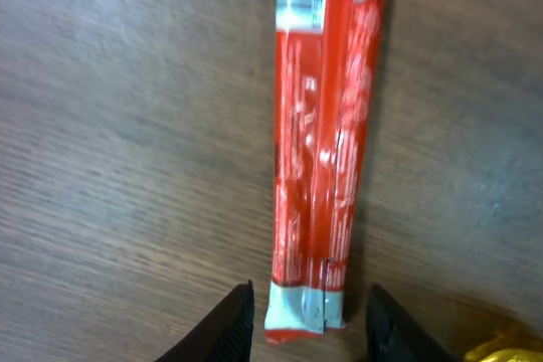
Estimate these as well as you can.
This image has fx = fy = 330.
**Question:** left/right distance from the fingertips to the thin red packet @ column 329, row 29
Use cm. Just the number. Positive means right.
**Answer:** +0.5

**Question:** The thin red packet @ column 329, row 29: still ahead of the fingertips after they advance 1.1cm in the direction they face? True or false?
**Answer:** true

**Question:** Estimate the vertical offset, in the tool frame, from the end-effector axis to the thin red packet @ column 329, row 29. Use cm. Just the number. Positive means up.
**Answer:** +7.2

